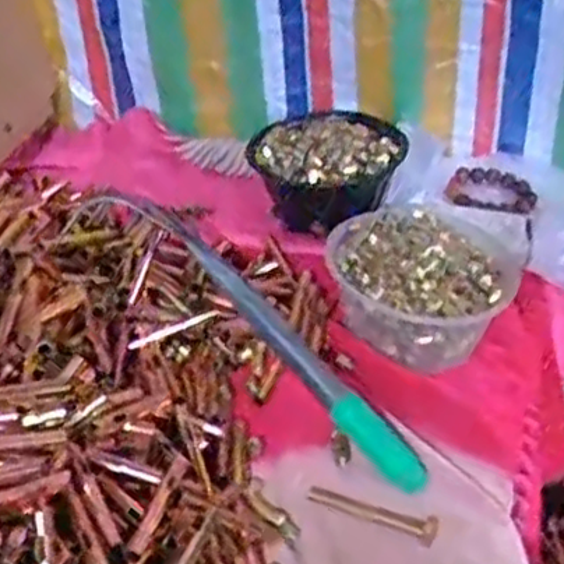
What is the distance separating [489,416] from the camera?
0.68 m

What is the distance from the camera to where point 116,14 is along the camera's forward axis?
100.4 cm

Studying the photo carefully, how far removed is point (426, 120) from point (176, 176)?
0.948 ft

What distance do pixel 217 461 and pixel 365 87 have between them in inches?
19.85

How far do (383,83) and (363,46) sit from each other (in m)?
0.04

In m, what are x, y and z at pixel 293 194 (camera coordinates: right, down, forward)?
(0.012, -0.089, 0.900)

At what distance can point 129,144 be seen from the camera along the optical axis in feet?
3.44

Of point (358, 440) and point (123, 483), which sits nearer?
point (123, 483)

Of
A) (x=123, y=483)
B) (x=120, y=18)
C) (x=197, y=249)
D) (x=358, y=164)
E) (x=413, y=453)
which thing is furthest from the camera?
(x=120, y=18)

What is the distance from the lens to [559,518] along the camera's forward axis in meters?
1.05

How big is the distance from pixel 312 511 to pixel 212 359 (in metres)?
0.17

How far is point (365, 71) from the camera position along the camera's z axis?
973mm

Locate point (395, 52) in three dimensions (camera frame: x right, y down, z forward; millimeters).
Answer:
(123, -248, 952)

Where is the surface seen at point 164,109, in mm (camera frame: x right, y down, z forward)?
(-142, -208, 1065)

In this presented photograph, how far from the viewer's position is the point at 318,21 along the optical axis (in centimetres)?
95.2

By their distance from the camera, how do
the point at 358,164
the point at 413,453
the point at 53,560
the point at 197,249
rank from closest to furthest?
the point at 53,560, the point at 413,453, the point at 197,249, the point at 358,164

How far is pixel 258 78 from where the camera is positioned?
101.3 cm

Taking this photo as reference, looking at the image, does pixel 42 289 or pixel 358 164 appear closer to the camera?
pixel 42 289

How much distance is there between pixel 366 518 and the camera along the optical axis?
61.5 centimetres

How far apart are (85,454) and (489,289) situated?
363mm

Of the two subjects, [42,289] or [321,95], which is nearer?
[42,289]

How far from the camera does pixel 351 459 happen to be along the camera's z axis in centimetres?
65.4

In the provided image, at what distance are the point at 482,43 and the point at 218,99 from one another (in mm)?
314
